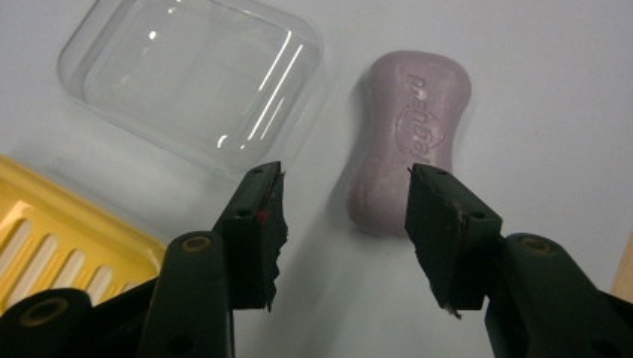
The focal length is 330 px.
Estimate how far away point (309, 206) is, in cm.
17.0
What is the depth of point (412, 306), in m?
0.157
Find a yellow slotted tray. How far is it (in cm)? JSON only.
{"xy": [69, 246], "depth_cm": 16.3}
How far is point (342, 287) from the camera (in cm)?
16.1
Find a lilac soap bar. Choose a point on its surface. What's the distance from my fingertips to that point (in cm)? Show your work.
Where the fingertips would meet: at (344, 200), depth ≈ 11.4 cm
Lilac soap bar: at (418, 81), depth ≈ 14.8 cm
Ahead = object depth − fingertip depth = 14.8 − 11.4 = 3.4 cm
Right of the fingertips ≈ 3.7 cm
Down from the fingertips ≈ -5.2 cm
Distance = √(ahead² + right² + down²) = √(3.4² + 3.7² + (-5.2)²) = 7.2 cm
